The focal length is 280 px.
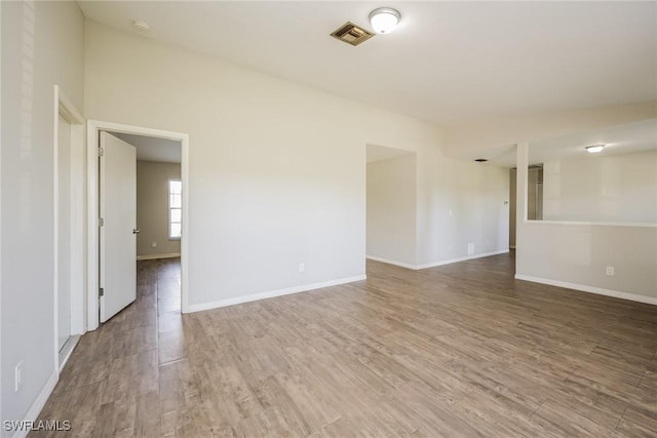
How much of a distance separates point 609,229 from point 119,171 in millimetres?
6789

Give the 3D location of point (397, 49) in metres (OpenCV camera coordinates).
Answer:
(0.77, -1.88, 3.10)

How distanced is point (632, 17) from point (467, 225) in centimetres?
499

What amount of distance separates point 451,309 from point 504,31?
3071 millimetres

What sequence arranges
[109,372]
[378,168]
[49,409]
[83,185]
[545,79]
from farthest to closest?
1. [378,168]
2. [545,79]
3. [83,185]
4. [109,372]
5. [49,409]

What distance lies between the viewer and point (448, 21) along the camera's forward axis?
2.59 meters

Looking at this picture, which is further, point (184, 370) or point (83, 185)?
point (83, 185)

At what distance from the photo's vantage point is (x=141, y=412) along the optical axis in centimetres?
171

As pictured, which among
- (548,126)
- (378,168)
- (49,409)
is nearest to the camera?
(49,409)

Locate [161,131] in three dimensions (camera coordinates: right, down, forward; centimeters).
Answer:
(-186, -97, 312)

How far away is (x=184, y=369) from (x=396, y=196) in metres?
5.09

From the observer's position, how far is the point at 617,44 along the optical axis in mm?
2762

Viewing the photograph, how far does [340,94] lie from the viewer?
4.46 m

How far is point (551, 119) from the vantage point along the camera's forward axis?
4648mm

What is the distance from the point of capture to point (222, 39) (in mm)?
2998

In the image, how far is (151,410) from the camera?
1.73 metres

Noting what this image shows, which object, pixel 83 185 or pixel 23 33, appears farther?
pixel 83 185

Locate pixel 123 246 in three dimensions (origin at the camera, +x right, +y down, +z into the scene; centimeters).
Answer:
(-246, 33, 337)

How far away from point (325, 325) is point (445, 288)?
2374 mm

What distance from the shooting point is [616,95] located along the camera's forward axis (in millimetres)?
3822

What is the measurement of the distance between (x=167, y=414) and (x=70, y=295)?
6.05ft

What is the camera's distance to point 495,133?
211 inches

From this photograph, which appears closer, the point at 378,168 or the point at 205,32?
the point at 205,32
